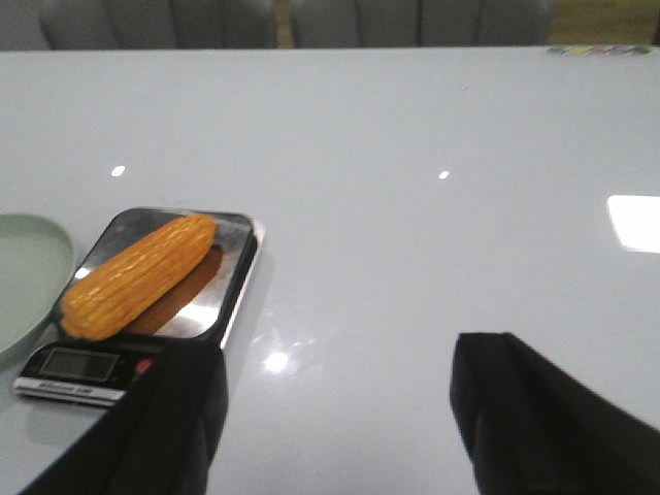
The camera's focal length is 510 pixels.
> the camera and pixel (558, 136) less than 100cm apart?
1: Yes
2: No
1
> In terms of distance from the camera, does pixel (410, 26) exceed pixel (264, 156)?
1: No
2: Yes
2
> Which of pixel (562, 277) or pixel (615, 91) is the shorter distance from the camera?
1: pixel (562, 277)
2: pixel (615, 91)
1
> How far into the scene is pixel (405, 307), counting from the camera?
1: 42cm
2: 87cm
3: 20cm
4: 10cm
1
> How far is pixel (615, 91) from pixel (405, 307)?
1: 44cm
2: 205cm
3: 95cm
1
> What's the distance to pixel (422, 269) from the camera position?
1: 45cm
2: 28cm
1
